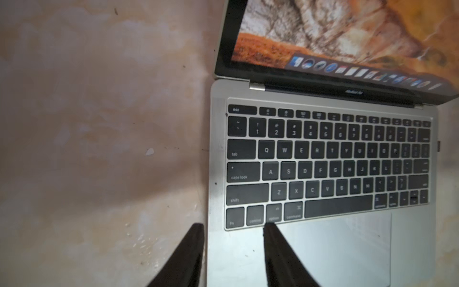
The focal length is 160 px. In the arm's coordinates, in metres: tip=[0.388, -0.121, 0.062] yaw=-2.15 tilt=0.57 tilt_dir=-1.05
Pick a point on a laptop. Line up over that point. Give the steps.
Laptop: pixel (335, 76)
Spot straight below the gripper: (218, 208)
Gap right in the image: about 0.100 m
Gap up in the image: about 0.105 m
Image right, in the arm's axes = (cos(yaw), sin(yaw)) = (cos(-2.15), sin(-2.15)) = (-0.547, -0.837)
Image up, in the arm's axes = (-sin(yaw), cos(yaw)) = (0.837, -0.547)
Move = gap right * image right + gap up * image up = 0.100 * (-0.547, -0.837) + 0.105 * (0.837, -0.547) = (0.033, -0.141) m
New position = tip + move = (0.388, -0.121) + (0.033, -0.141) = (0.421, -0.262) m
Length of the move = sqrt(0.033^2 + (-0.141)^2) = 0.145 m
Lined up to begin with (within 0.02 m)? 0.145 >= 0.02, so no
